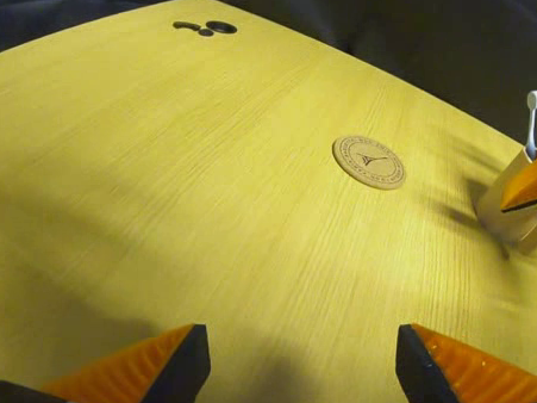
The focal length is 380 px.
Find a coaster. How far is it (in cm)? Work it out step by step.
Pixel: (369, 161)
Endpoints: (332, 143), (405, 180)
Size in pixels = sqrt((405 - 332)**2 + (180 - 143)**2) = 82 px
True size ~ 9.6 cm
Depth = focal length * true size / size in pixels = 380 * 9.6 / 82 = 44.5 cm
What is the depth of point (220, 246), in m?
0.267
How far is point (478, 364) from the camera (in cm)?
10.7
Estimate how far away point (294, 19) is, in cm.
66.2
